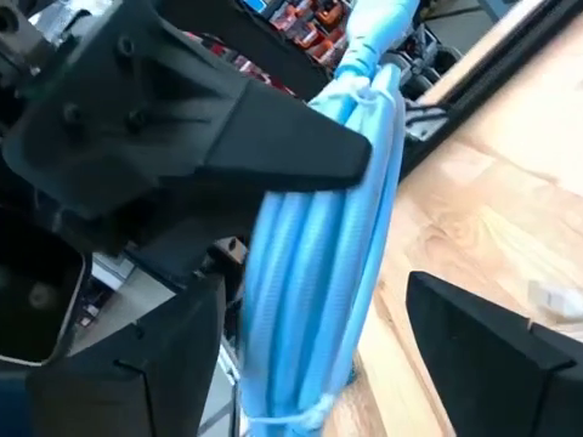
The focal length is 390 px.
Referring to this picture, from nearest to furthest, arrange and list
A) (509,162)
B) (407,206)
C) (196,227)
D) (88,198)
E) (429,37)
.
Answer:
(88,198) < (196,227) < (509,162) < (407,206) < (429,37)

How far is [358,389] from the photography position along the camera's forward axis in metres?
0.36

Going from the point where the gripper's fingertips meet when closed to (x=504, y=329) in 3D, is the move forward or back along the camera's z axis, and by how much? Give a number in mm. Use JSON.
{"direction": "back", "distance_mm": 38}

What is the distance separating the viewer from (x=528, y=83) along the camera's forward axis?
19.24 inches

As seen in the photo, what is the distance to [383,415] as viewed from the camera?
1.066 feet

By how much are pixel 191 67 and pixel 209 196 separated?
0.04m

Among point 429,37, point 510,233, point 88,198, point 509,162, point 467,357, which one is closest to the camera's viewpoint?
point 467,357

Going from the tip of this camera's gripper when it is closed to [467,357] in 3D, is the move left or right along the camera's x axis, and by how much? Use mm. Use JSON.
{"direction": "right", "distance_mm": 29}

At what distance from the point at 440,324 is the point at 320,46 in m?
2.08

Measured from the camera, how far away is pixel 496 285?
1.071 ft

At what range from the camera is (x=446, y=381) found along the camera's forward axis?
86 millimetres

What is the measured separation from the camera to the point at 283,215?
9.3 centimetres

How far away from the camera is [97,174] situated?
9.7 cm

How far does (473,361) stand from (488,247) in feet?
1.05

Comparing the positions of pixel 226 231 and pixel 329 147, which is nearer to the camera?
pixel 329 147

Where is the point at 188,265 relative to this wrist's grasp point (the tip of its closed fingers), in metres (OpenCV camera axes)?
(-0.043, -0.002, 0.029)

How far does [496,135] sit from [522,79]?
0.10m

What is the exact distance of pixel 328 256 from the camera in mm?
90

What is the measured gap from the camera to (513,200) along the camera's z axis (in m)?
0.38

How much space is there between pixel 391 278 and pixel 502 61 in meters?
0.35

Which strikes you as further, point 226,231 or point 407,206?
point 407,206

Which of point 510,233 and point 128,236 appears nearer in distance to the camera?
point 128,236

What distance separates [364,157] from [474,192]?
385 millimetres

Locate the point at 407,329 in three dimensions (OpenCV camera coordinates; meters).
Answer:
(0.108, 0.104, 0.370)

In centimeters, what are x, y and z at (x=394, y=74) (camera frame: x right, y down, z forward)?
(2.5, -3.6, 9.8)

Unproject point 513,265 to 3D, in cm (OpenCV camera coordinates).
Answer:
(18.2, 3.9, 32.8)

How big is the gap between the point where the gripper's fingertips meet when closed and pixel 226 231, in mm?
34
